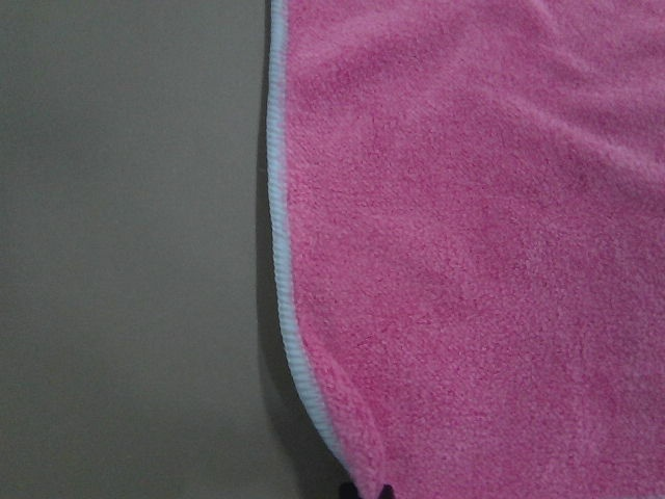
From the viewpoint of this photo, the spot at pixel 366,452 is 15.4 cm away.
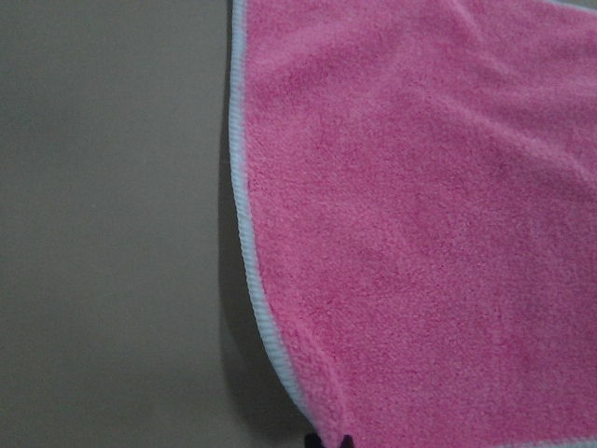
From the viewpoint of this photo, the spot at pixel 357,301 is 17.9 cm away.
